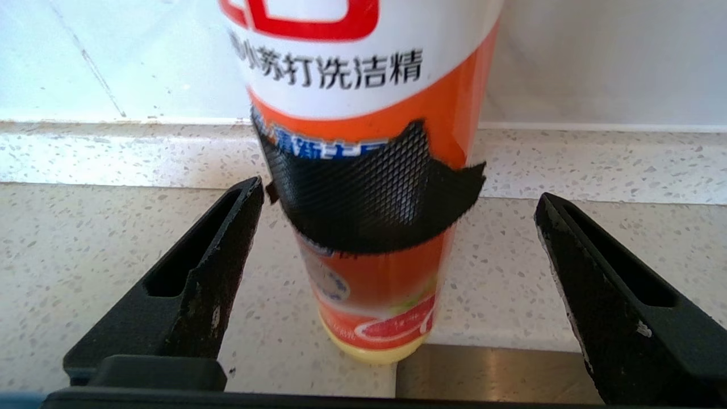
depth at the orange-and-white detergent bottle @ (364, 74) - 2.3 in
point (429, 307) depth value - 5.2 in
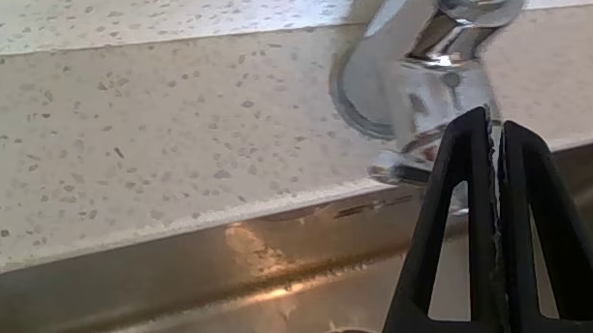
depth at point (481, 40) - 9.3 in
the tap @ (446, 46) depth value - 9.6 in
